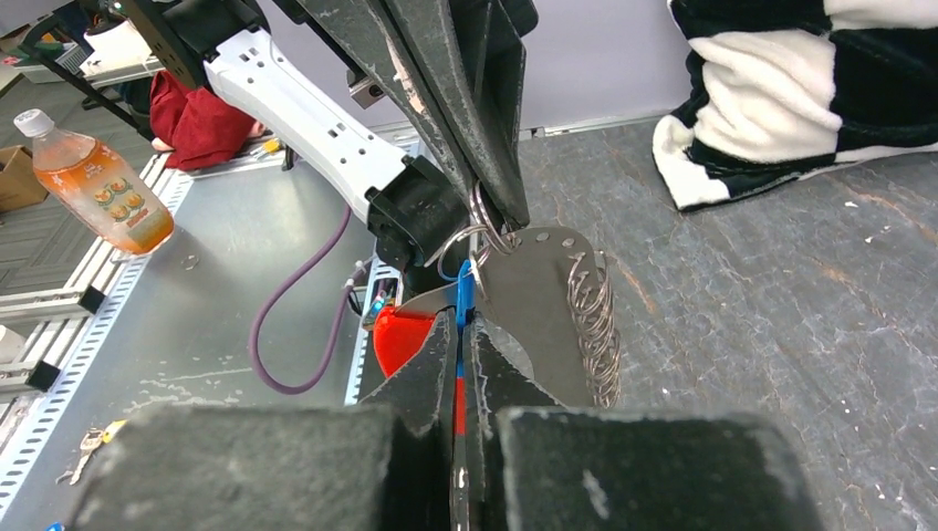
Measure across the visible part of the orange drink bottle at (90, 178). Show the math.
Physical size ≈ 8.6 cm
Edges: (65, 206), (115, 152)
Size in the image = √((115 − 65)² + (206 − 152)²) = 74 px
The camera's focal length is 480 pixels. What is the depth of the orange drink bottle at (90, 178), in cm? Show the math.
Depth = focal length × physical size ÷ size in the image = 480 × 8.6 ÷ 74 = 55.8 cm
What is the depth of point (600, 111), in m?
0.679
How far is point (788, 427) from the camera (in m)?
0.369
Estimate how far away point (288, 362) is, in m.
0.503
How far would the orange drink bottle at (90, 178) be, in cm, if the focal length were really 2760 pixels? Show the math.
Depth = focal length × physical size ÷ size in the image = 2760 × 8.6 ÷ 74 = 320.8 cm
